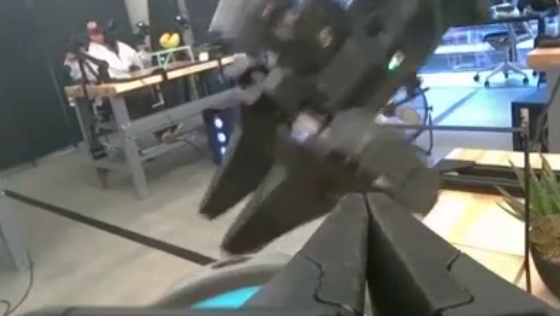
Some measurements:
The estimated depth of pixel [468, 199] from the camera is 0.68 metres.
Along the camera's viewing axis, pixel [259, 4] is 0.21 metres out.
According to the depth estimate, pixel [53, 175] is 4.33 metres from the camera.
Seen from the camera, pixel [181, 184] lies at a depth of 3.51 metres.
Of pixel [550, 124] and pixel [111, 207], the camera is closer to pixel [550, 124].
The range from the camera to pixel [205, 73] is 3.84 metres.
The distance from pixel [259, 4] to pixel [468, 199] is 0.57 metres.
